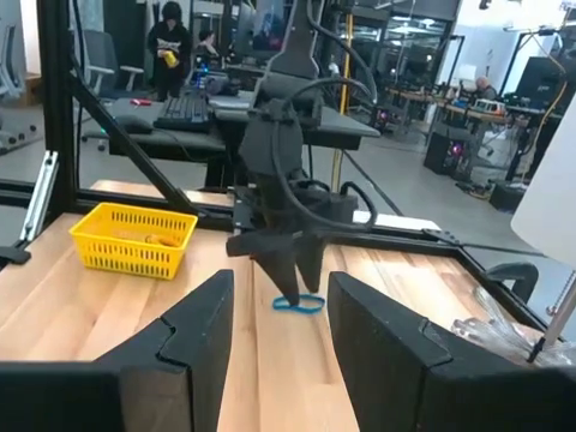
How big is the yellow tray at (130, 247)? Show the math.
True size: about 15.4 cm
Edges: (71, 230), (185, 248)
Size in pixels = sqrt((185 - 71)^2 + (248 - 230)^2) = 115 px
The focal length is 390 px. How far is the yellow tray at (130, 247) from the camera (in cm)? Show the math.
Depth = focal length * true size / size in pixels = 390 * 15.4 / 115 = 52.2 cm
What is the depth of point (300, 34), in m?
0.48
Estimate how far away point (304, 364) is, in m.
0.42
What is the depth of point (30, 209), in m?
0.60
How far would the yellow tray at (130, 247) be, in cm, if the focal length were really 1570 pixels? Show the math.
Depth = focal length * true size / size in pixels = 1570 * 15.4 / 115 = 210.2 cm
